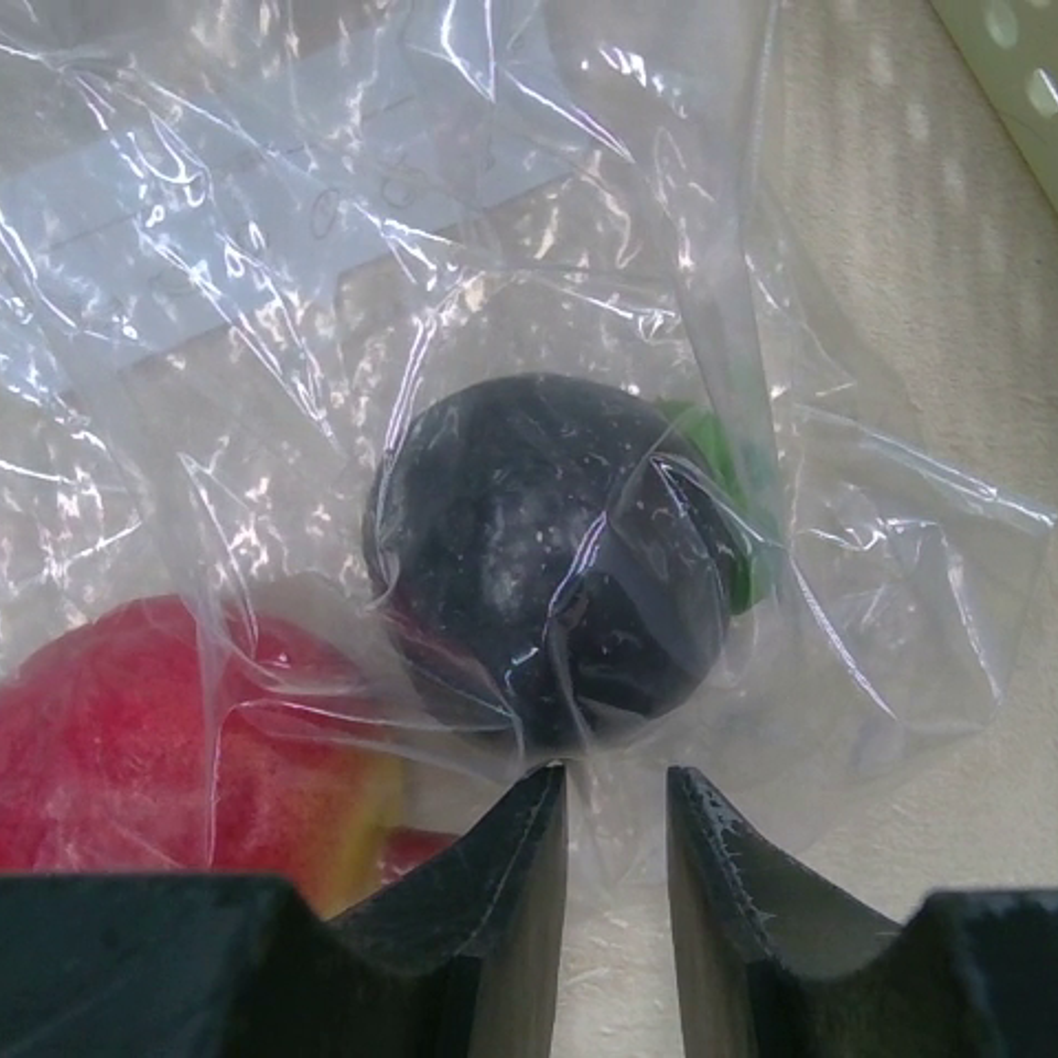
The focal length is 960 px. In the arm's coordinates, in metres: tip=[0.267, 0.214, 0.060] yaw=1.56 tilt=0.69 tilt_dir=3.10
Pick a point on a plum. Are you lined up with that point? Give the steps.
Plum: pixel (554, 560)
Where the gripper would land, going straight down: (611, 764)
Gap right in the picture ~ -0.009 m
Gap up in the picture ~ 0.033 m
Picture right, in the arm's axes = (cos(yaw), sin(yaw)) = (cos(1.56), sin(1.56)) = (0.011, 1.000)
Picture up, in the arm's axes = (-sin(yaw), cos(yaw)) = (-1.000, 0.011)
Move = gap right * picture right + gap up * picture up = -0.009 * (0.011, 1.000) + 0.033 * (-1.000, 0.011) = (-0.033, -0.009) m
Target = tip + move = (0.267, 0.214) + (-0.033, -0.009) = (0.234, 0.205) m
Length of the move = sqrt((-0.033)**2 + (-0.009)**2) = 0.034 m
Lined up (within 0.02 m)? 0.034 >= 0.02, so no
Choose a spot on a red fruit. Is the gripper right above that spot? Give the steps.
Red fruit: pixel (69, 787)
Where the gripper would land, going straight down: (611, 764)
Gap right in the picture ~ -0.079 m
Gap up in the picture ~ 0.001 m
Picture right, in the arm's axes = (cos(yaw), sin(yaw)) = (cos(1.56), sin(1.56)) = (0.011, 1.000)
Picture up, in the arm's axes = (-sin(yaw), cos(yaw)) = (-1.000, 0.011)
Move = gap right * picture right + gap up * picture up = -0.079 * (0.011, 1.000) + 0.001 * (-1.000, 0.011) = (-0.002, -0.079) m
Target = tip + move = (0.267, 0.214) + (-0.002, -0.079) = (0.265, 0.135) m
Length of the move = sqrt((-0.002)**2 + (-0.079)**2) = 0.079 m
Lined up (within 0.02 m)? 0.079 >= 0.02, so no
